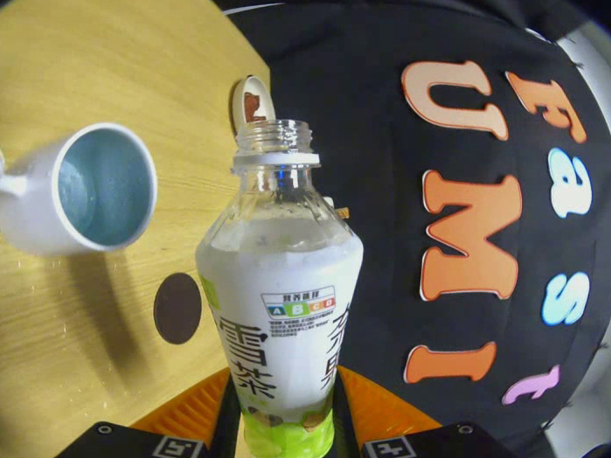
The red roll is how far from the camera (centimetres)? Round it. There isn't a red roll in this view.
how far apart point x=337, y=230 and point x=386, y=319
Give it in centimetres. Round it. 68 cm
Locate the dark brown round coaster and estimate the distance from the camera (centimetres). x=177, y=308, 35 cm
